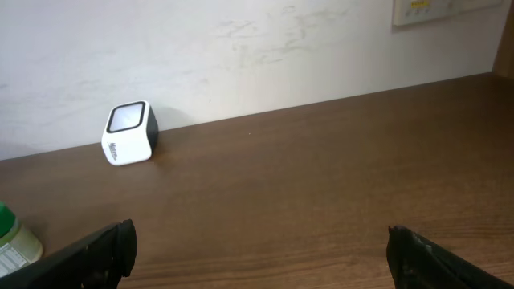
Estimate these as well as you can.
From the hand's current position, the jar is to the left.
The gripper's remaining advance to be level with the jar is 6.2 inches.
